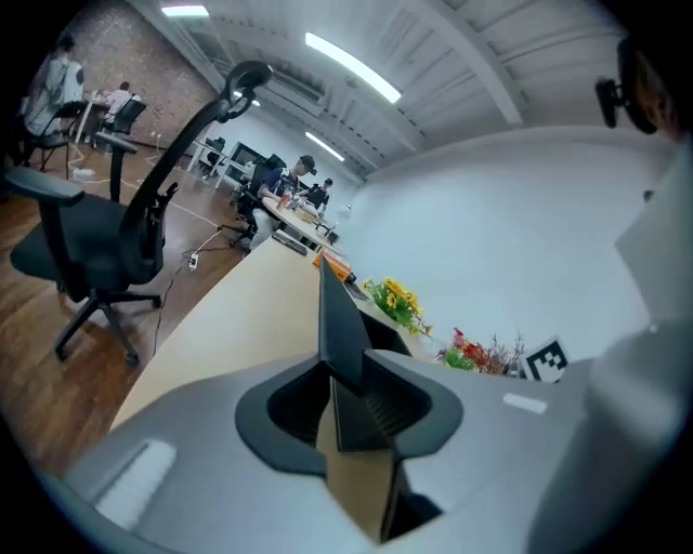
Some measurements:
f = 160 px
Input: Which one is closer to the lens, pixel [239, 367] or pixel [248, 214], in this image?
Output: pixel [239, 367]
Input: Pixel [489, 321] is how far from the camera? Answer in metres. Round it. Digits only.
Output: 0.7
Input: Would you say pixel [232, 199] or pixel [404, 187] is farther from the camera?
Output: pixel [232, 199]
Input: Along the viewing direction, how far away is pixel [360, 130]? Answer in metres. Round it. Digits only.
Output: 3.2
